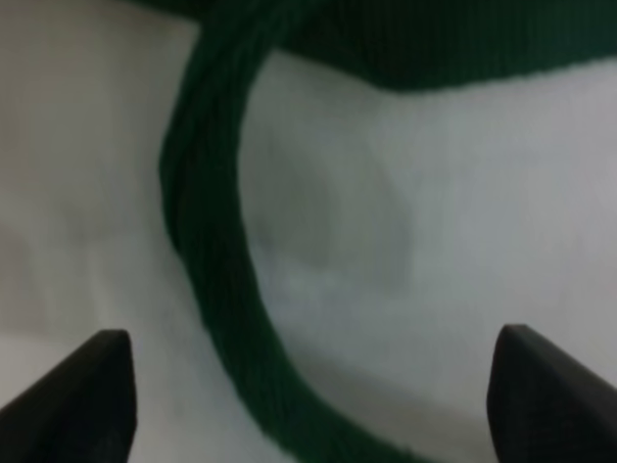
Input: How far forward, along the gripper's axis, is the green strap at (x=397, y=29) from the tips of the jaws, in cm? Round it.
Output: 6 cm along the approach axis.
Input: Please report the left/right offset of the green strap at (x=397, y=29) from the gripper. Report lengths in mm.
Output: From here, 23 mm to the right.
